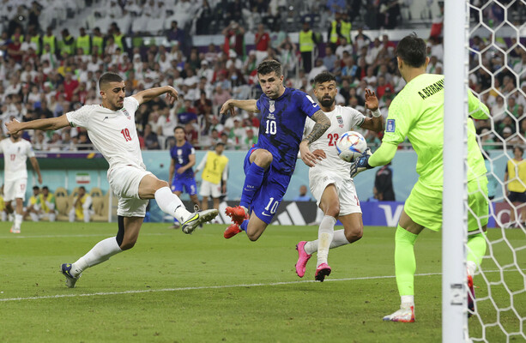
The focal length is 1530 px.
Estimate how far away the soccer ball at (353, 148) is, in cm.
1289.8
